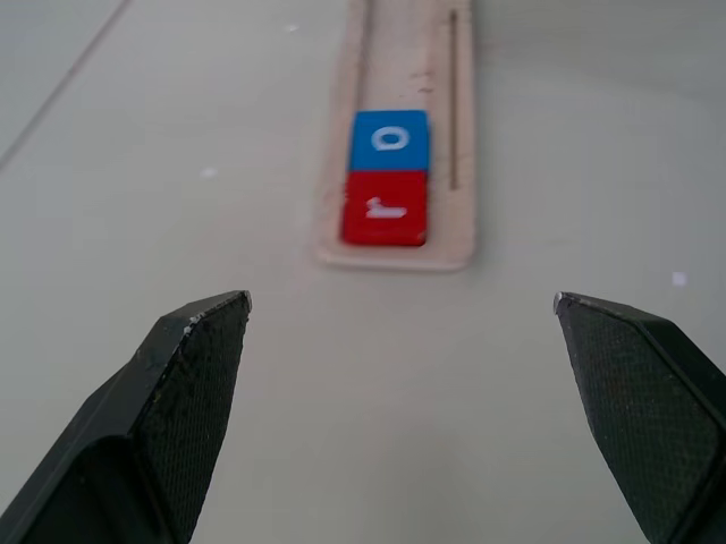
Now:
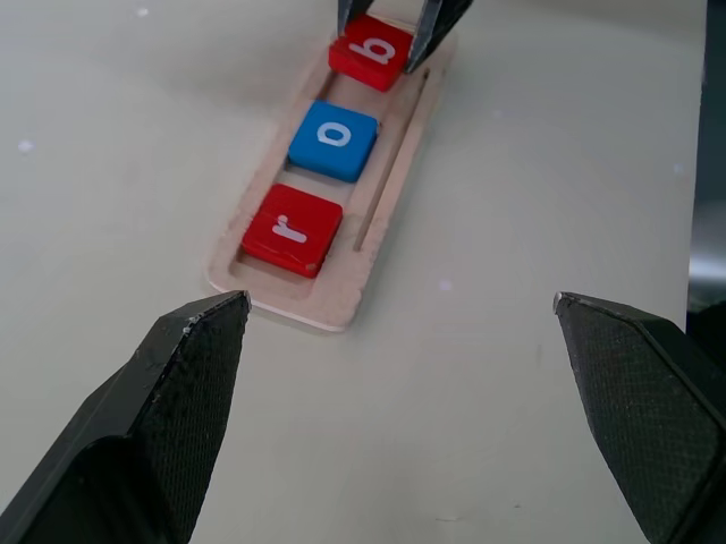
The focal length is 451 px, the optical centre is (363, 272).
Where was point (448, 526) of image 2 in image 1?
out of view
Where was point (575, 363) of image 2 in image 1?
on the gripper
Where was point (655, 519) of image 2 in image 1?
on the gripper
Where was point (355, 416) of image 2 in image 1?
hidden
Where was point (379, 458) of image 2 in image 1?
hidden
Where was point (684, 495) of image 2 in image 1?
on the gripper
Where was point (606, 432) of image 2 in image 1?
on the gripper
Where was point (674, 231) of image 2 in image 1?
out of view
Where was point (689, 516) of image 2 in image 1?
on the gripper
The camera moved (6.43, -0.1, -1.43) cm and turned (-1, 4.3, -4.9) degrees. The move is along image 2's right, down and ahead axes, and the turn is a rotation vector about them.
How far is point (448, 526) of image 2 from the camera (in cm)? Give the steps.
In image 1: out of view, so can't triangulate
Depth by eye ≈ 14.3 cm
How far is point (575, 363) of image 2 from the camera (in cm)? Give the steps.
In image 1: it moves with the camera, so can't triangulate
Depth by eye ≈ 9.7 cm
